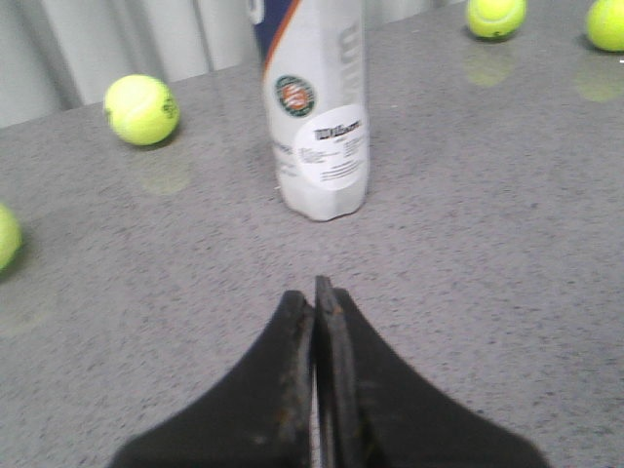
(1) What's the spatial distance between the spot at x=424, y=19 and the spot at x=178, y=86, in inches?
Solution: 13.6 inches
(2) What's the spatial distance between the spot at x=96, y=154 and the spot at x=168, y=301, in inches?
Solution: 8.7 inches
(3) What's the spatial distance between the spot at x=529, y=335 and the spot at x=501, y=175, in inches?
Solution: 6.2 inches
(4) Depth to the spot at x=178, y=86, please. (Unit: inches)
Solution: 22.6 inches
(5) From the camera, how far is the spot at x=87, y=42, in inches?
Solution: 21.0 inches
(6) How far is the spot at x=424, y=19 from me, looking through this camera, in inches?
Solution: 26.0 inches
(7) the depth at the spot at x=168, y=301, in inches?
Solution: 13.1 inches
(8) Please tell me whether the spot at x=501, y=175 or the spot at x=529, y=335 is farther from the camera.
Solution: the spot at x=501, y=175
